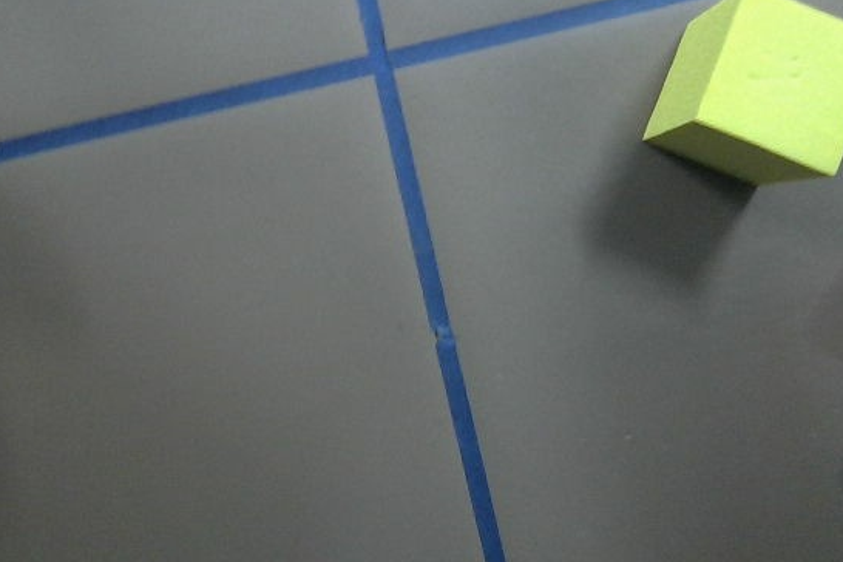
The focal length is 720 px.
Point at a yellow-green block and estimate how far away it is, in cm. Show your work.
Position in the image: (768, 87)
Endpoints: (731, 175), (799, 2)
Size in pixels = sqrt((799 - 731)^2 + (175 - 2)^2) = 186 px
True size: about 8.0 cm
Depth = focal length * true size / size in pixels = 720 * 8.0 / 186 = 31.0 cm
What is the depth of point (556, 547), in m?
0.35
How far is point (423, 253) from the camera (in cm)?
34.8
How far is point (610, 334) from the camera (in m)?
0.35
